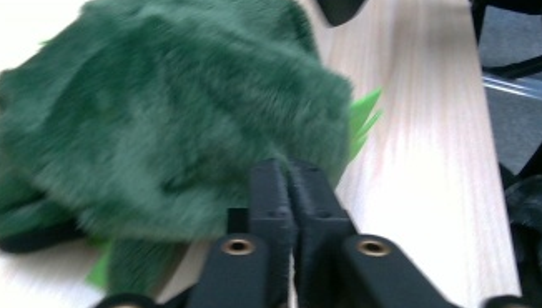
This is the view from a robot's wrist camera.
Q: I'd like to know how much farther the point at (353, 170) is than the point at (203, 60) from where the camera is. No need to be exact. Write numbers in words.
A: Sixty-four millimetres
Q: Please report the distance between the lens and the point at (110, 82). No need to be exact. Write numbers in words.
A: One hundred thirty-one millimetres
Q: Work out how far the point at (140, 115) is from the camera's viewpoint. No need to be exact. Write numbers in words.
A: One hundred thirty-three millimetres
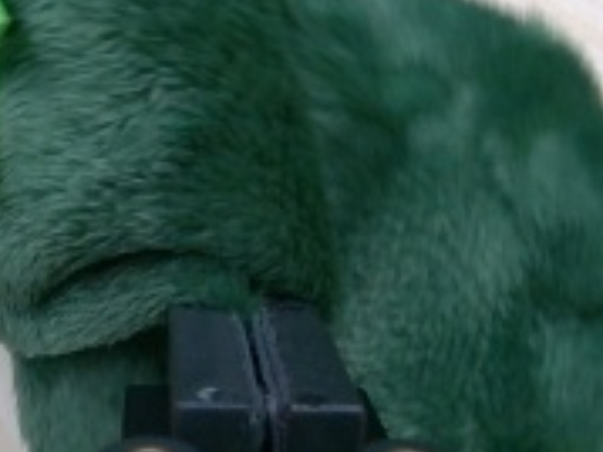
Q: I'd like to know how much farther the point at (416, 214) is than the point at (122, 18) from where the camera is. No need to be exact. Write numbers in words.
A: Thirty-two millimetres
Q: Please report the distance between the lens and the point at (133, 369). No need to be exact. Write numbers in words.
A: Ninety-three millimetres
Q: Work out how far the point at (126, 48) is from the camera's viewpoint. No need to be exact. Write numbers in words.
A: One hundred millimetres
